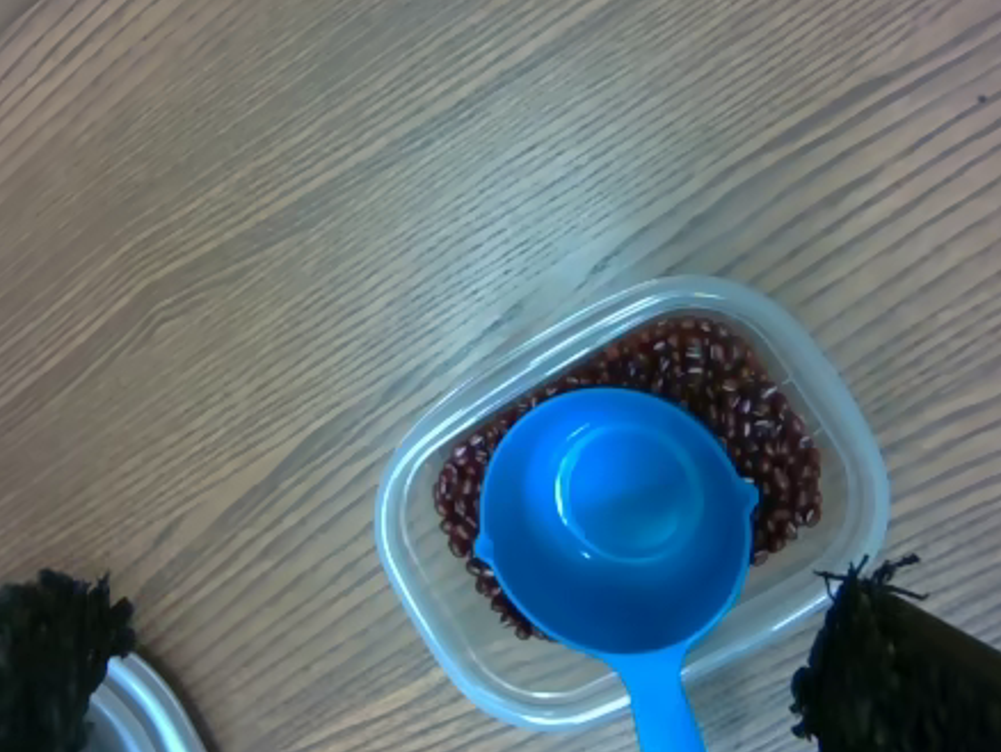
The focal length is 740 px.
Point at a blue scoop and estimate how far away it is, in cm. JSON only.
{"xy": [620, 499], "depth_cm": 27.1}
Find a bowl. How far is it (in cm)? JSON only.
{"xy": [533, 682], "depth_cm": 25.9}
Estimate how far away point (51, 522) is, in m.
0.366
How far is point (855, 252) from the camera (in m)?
0.292
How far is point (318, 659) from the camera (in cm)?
34.0
